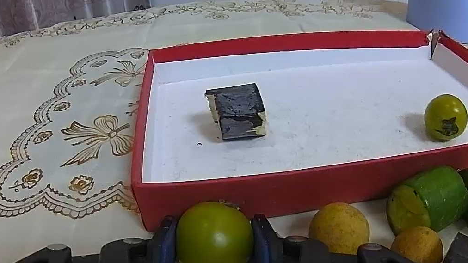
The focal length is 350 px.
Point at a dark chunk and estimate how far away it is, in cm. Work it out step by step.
Pixel: (238, 110)
Edges: (232, 86), (240, 138)
Size in the image = √((240 - 232)² + (138 - 86)²) = 53 px
True size ≈ 3.4 cm
Distance = focal length × true size / size in the image = 350 × 3.4 / 53 = 22.5 cm
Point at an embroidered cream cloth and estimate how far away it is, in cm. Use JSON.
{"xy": [2, 154], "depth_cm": 24.3}
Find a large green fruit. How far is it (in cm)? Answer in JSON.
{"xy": [212, 233], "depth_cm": 12.7}
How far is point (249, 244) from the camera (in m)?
0.133
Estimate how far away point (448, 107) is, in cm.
20.3
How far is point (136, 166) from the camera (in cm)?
16.9
